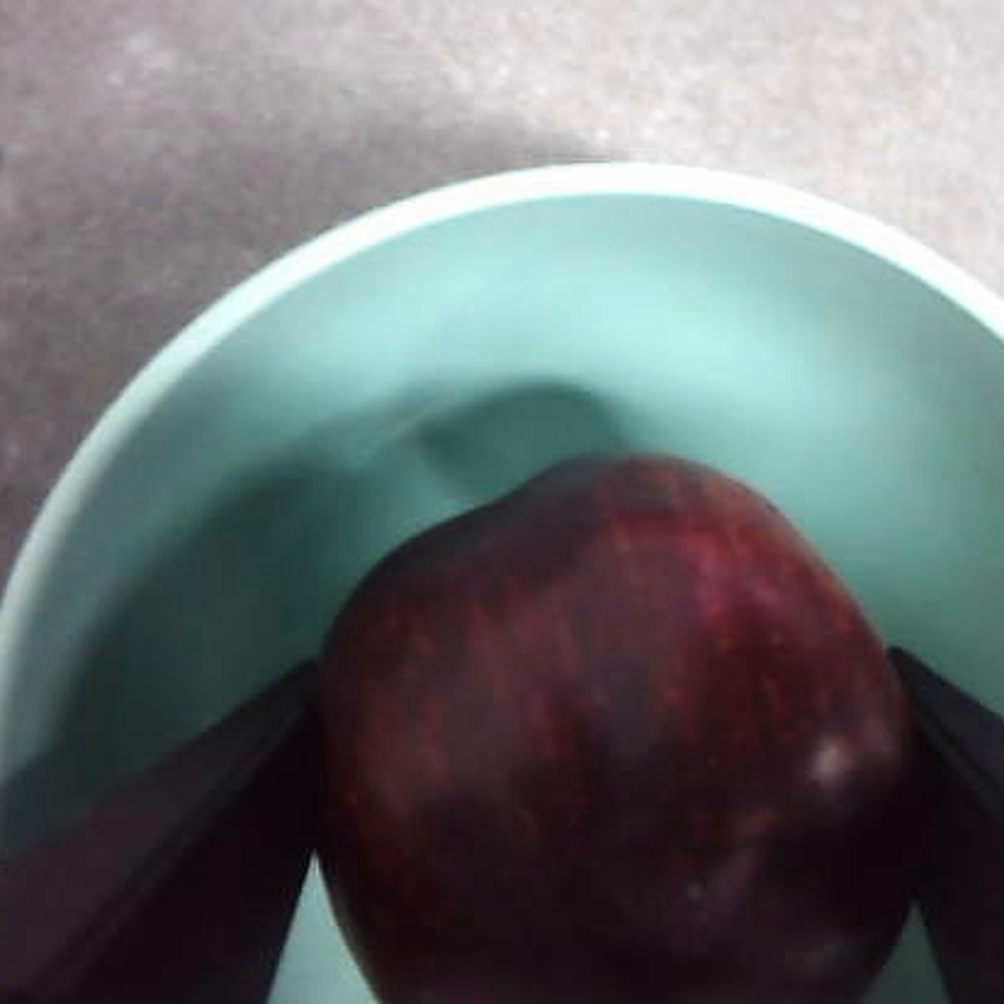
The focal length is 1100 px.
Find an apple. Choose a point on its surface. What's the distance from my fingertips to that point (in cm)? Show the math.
Where the fingertips would meet: pixel (617, 687), depth ≈ 12.3 cm
Apple: pixel (621, 730), depth ≈ 9.5 cm
Ahead = object depth - fingertip depth = 9.5 - 12.3 = -2.8 cm
Right of the fingertips ≈ 0.0 cm
Down from the fingertips ≈ -0.3 cm
Distance = √(ahead² + right² + down²) = √((-2.8)² + 0.0² + (-0.3)²) = 2.8 cm
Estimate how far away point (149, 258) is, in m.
0.159
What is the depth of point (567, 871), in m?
0.093
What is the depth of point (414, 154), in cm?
16.4
